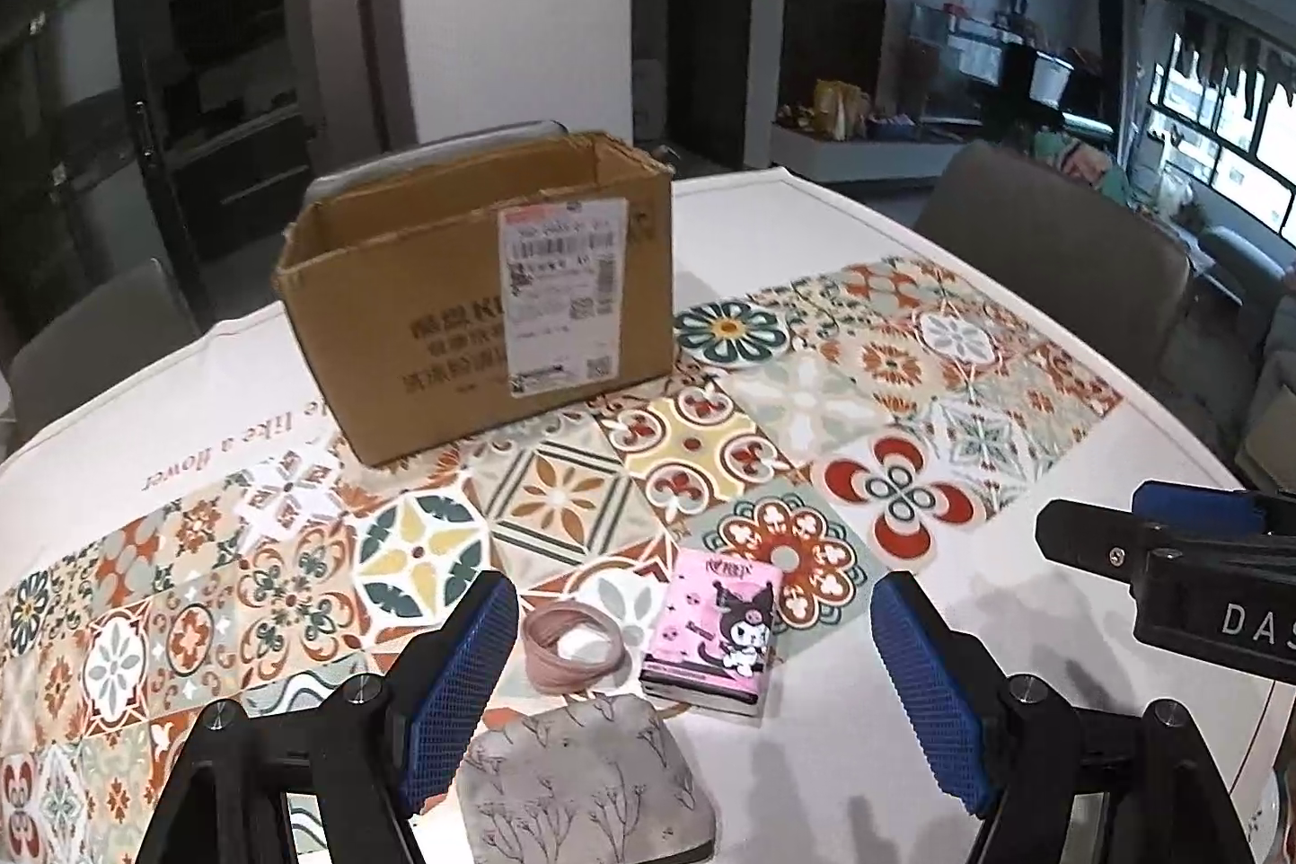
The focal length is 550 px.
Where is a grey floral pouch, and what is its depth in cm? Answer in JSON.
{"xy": [583, 793], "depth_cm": 18.2}
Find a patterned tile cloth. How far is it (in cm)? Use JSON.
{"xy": [847, 416], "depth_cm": 36.7}
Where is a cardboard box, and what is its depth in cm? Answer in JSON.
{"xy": [468, 294], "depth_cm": 27.9}
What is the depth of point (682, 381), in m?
0.389
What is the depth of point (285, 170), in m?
2.174
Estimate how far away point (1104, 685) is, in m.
0.218
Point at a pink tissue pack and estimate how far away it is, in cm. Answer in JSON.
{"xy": [708, 655], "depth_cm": 21.9}
